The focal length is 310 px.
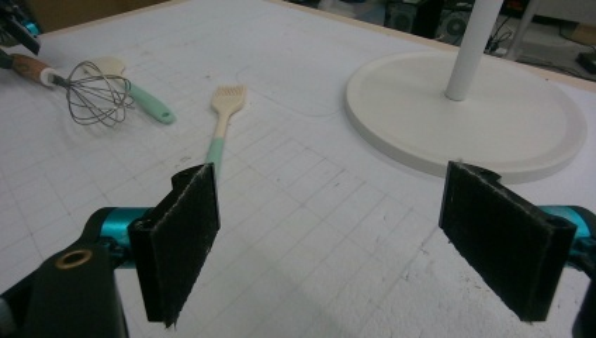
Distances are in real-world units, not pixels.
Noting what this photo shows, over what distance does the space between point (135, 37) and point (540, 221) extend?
54.0 centimetres

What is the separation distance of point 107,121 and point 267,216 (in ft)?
0.675

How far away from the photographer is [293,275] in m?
0.179

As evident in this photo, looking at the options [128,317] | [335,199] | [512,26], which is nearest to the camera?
[128,317]

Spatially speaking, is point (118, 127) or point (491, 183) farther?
point (118, 127)

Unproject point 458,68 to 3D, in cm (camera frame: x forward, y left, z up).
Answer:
(26.9, -14.2, 8.8)

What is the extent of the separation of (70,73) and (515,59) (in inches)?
79.57

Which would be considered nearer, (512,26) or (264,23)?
(264,23)

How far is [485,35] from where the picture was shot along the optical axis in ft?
0.807

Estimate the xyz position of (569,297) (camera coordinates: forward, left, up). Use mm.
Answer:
(164, -147, -70)

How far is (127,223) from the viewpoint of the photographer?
0.236 feet

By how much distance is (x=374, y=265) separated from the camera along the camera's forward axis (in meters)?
0.182

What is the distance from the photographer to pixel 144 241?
60mm

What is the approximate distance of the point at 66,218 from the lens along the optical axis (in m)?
0.215

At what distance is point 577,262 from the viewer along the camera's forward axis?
6.5cm

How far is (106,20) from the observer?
532 millimetres

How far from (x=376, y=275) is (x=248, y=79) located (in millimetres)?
262
